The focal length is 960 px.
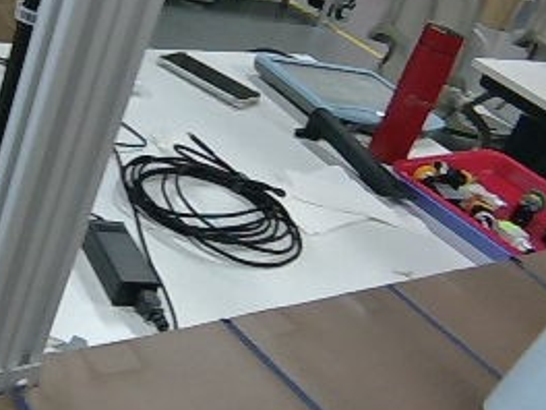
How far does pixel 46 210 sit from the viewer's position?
561 millimetres

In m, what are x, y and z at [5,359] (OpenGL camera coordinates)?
(-0.175, -0.101, -0.617)

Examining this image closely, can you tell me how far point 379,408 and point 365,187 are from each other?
617 mm

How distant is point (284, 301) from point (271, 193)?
0.249 meters

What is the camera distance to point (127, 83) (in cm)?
55.1

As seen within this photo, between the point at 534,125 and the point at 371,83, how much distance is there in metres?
0.742

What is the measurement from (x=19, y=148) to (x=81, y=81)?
0.176ft

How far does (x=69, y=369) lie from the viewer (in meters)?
0.692

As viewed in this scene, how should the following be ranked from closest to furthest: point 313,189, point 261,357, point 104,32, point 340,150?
point 104,32 < point 261,357 < point 313,189 < point 340,150

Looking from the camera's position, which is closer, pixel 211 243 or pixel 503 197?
pixel 211 243

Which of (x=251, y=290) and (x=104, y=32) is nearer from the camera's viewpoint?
(x=104, y=32)

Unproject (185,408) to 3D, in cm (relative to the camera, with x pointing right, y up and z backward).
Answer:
(-6.5, -14.9, -71.0)

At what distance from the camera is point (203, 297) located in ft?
3.252

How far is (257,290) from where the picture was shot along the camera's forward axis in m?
1.045

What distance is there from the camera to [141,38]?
0.538m

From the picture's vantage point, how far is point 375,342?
2.956 ft

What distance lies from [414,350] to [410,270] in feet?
1.045

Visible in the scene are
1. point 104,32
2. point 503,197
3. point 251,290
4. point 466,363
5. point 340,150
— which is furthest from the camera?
point 503,197

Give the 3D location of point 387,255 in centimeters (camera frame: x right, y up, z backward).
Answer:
(14.2, -6.3, -124.0)

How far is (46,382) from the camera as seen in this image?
2.203 feet

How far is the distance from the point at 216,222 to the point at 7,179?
1.909 ft

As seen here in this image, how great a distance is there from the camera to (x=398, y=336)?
3.044 ft
